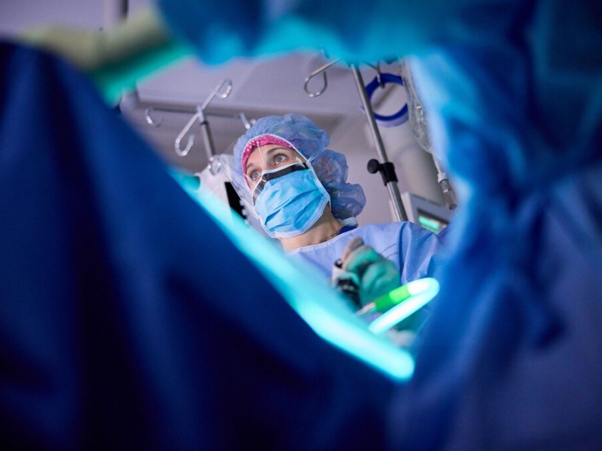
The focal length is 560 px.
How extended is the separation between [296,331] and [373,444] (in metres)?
0.12

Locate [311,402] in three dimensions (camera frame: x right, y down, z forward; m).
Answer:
(0.01, 0.16, 0.52)

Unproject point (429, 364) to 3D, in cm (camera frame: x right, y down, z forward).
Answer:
(12, 13, 53)

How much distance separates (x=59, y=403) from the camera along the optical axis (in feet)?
1.39

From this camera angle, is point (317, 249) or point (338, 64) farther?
point (338, 64)

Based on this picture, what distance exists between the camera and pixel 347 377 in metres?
0.54

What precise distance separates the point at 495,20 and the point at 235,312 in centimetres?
37

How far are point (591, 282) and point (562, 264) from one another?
31 mm

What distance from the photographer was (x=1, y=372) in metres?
0.42

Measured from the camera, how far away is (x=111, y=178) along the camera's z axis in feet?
1.59

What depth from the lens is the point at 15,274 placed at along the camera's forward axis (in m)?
0.44

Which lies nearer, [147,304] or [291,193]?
[147,304]

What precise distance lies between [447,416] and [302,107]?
320 centimetres

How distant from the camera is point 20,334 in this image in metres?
0.42

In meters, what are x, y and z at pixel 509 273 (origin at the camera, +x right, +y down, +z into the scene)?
(0.19, 0.04, 0.50)

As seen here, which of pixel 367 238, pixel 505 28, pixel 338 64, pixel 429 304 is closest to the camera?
pixel 505 28

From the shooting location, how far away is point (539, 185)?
0.53 m

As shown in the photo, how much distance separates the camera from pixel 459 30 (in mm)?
535

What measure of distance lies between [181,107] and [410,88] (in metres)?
1.94

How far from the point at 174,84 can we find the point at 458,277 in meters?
2.80

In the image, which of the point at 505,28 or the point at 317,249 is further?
the point at 317,249

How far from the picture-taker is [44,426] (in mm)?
415

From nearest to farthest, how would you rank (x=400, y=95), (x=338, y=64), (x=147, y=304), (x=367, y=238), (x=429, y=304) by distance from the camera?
(x=147, y=304) < (x=429, y=304) < (x=367, y=238) < (x=338, y=64) < (x=400, y=95)
